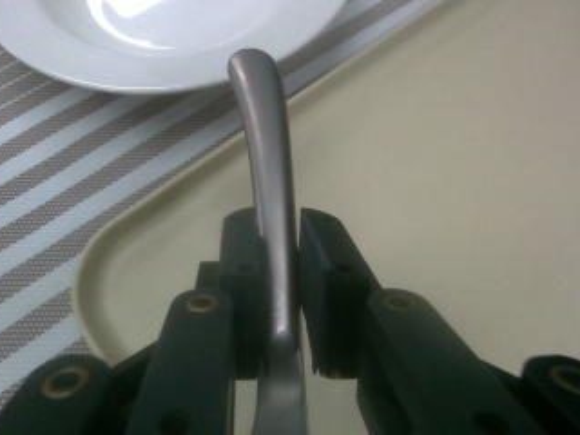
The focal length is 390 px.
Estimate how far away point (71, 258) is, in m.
0.180
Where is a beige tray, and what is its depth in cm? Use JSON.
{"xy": [466, 174], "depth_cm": 19.1}
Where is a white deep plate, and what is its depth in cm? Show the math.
Position in the image: (174, 60)
Edge pixels: (4, 46), (301, 46)
Apparent size = 301 - 4 = 297 px
Actual size ~ 14.1 cm
Depth = focal length * actual size / apparent size = 390 * 14.1 / 297 = 18.5 cm
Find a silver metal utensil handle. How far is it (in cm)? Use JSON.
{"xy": [276, 198], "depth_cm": 9.5}
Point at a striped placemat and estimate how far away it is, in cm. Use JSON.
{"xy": [8, 158], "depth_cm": 20.1}
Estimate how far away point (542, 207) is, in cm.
18.5
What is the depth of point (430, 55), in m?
0.219
